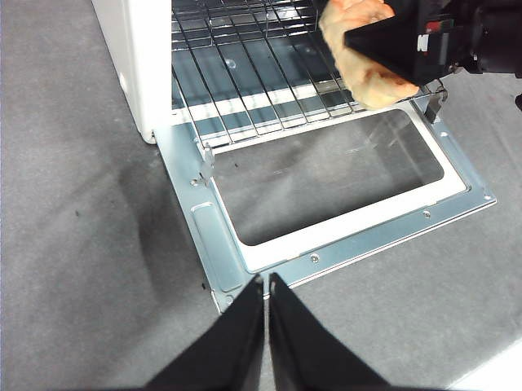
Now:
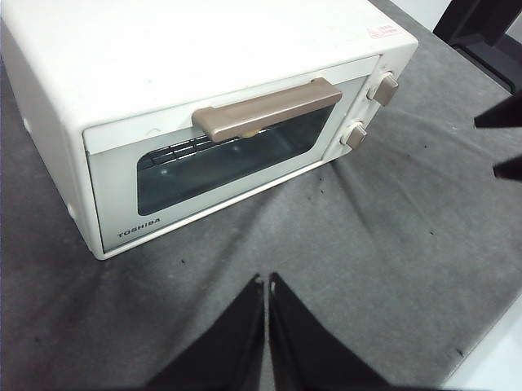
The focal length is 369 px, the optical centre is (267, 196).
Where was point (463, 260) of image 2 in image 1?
out of view
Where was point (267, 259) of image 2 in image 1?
[327, 181]
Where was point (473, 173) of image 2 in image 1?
out of view
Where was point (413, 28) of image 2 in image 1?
out of view
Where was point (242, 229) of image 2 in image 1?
[305, 143]
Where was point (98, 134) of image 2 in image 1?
out of view
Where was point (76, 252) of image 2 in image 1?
[126, 134]
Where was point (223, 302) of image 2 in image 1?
[273, 215]
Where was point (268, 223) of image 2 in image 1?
[335, 142]
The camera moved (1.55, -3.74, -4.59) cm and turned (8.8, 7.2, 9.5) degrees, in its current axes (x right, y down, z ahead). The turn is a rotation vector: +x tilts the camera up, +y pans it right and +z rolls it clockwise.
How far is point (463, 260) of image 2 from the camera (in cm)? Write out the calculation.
In image 1: out of view, so can't triangulate
Estimated depth ≈ 50.8 cm
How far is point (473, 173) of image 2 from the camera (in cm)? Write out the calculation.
In image 1: out of view, so can't triangulate
Estimated depth ≈ 63.2 cm
